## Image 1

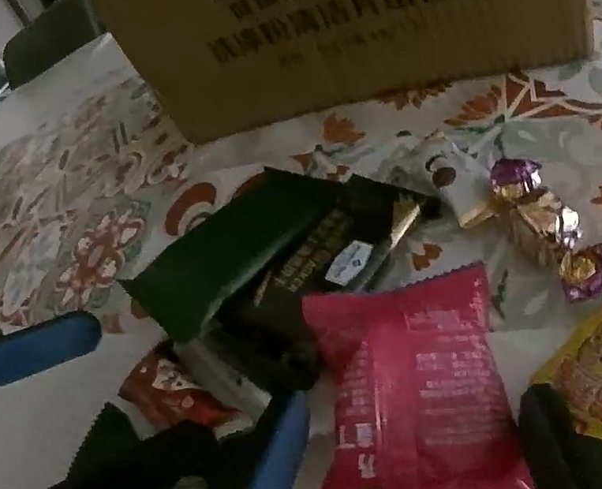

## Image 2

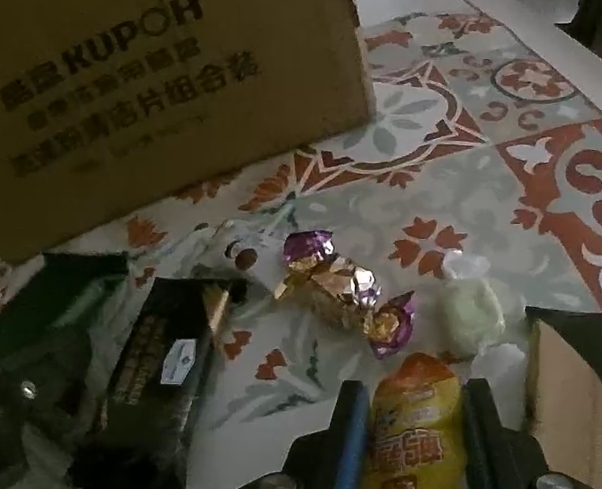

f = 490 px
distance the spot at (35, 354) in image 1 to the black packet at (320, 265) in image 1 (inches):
5
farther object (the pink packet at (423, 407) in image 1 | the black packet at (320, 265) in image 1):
black packet
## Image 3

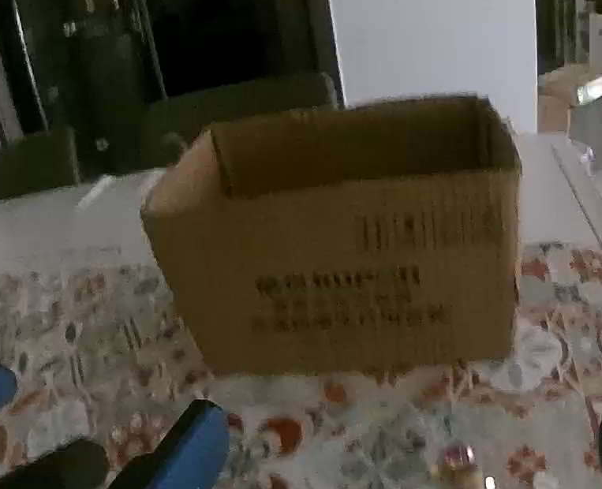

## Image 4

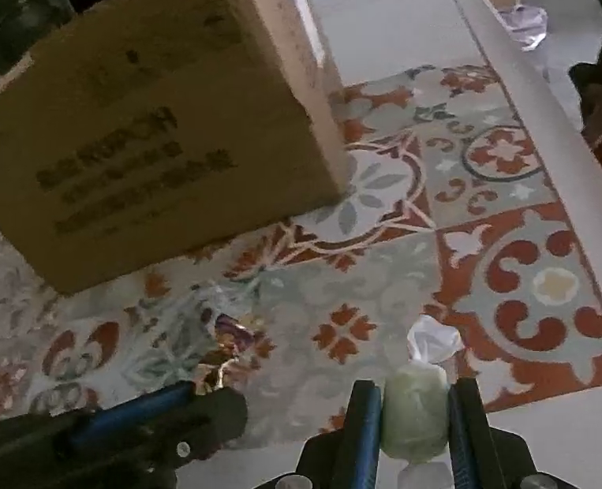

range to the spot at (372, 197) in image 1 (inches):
7
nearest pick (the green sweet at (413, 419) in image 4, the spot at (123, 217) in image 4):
green sweet at (413, 419) in image 4
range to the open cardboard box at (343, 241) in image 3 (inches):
11
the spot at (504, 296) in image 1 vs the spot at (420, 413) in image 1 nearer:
spot at (420, 413) in image 1
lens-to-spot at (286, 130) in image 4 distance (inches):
9
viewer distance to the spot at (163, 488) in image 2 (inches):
5
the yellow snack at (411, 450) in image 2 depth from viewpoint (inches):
4
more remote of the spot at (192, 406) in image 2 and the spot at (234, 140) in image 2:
spot at (234, 140) in image 2
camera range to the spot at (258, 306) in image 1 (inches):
6
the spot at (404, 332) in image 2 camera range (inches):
5
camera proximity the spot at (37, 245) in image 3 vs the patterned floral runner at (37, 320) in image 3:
patterned floral runner at (37, 320) in image 3
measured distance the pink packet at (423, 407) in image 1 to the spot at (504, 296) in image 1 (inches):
2
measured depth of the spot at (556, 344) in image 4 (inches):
6
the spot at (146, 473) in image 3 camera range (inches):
3
